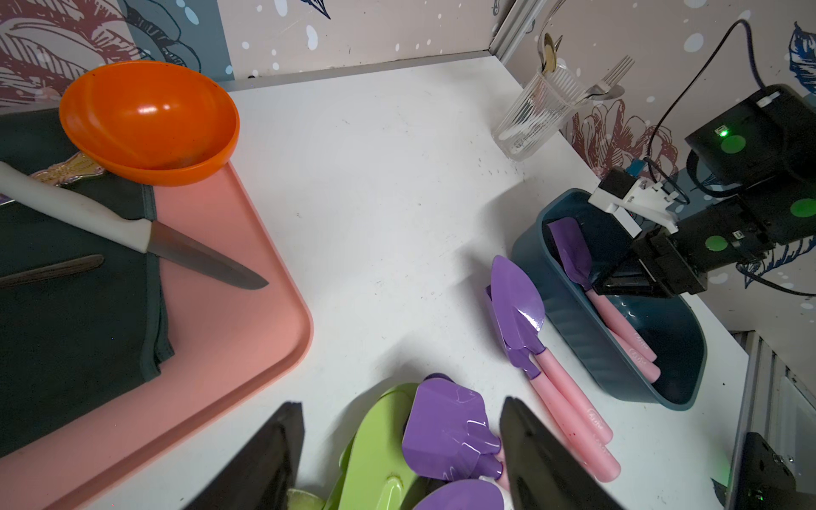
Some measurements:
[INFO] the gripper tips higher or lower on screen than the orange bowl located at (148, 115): lower
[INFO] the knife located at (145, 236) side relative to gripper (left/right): left
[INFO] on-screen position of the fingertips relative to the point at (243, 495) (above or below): above
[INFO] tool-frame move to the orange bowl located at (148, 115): left: 22.4 cm; up: 7.3 cm; forward: 21.3 cm
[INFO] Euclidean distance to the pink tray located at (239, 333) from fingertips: 19.4 cm
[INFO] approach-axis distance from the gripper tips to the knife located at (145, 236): 14.7 cm
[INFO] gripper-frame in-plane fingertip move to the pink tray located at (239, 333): left: 13.4 cm; down: 7.6 cm
